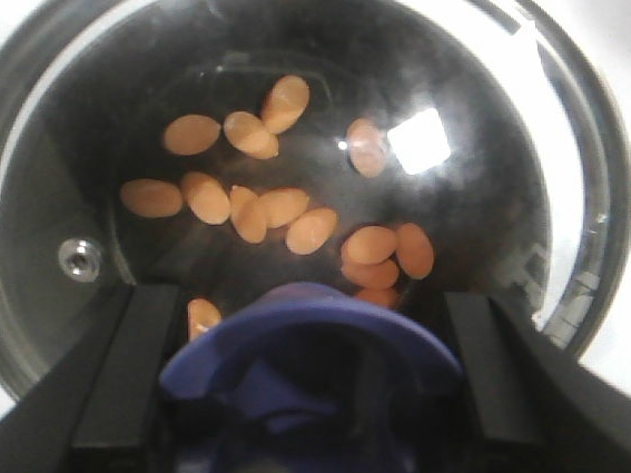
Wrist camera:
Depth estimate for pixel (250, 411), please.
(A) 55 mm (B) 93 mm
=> (B)
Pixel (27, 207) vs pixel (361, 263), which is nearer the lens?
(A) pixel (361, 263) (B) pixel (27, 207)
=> (B)
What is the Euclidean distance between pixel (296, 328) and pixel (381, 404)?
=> 19 mm
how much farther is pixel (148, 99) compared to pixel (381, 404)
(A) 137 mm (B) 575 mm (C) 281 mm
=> (A)
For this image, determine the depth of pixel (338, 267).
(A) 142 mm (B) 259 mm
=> (B)
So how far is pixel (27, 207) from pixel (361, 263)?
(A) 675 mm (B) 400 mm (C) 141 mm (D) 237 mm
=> (C)
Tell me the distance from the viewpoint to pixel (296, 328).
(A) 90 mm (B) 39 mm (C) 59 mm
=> (A)
